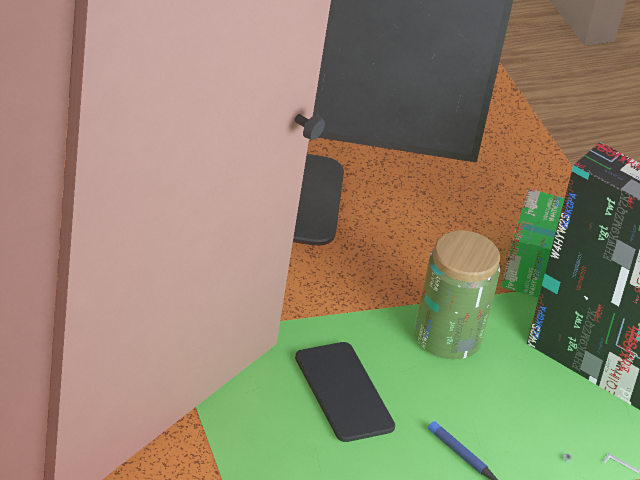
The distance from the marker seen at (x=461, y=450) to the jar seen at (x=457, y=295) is 0.2 metres.
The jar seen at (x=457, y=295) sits 2.6 metres from the camera.
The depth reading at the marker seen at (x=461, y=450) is 2.5 metres.
